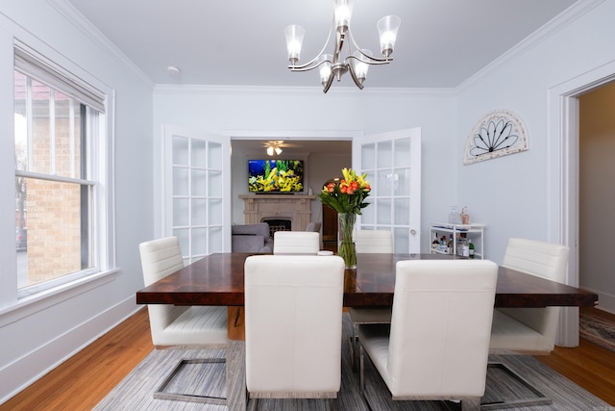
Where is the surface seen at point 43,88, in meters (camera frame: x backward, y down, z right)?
(-1.97, -0.83, -1.86)

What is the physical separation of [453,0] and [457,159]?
1.95m

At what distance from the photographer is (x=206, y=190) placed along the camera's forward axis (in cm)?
323

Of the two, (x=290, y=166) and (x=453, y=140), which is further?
(x=290, y=166)

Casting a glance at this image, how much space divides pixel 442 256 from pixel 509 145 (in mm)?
1391

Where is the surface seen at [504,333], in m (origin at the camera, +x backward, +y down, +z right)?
(-1.45, 0.66, 1.03)

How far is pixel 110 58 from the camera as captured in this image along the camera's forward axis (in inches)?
102

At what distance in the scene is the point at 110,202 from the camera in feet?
8.46

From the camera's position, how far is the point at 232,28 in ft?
7.42

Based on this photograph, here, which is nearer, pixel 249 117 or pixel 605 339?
pixel 605 339

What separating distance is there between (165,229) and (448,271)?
9.31 ft

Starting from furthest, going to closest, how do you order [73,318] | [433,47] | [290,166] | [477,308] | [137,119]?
[290,166]
[137,119]
[433,47]
[73,318]
[477,308]

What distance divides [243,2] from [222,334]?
85.8 inches

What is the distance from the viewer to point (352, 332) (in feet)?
7.89

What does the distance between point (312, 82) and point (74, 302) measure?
3028 mm

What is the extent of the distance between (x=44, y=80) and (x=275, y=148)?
14.7 ft

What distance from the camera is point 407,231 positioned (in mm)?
3135

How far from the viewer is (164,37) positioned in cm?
239

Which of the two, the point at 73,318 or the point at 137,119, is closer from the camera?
the point at 73,318

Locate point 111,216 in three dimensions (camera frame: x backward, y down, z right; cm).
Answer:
(-260, 10, -182)

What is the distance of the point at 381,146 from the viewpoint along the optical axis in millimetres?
3299

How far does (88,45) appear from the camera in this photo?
91.0 inches

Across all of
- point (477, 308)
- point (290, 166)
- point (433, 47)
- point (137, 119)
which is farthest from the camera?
point (290, 166)
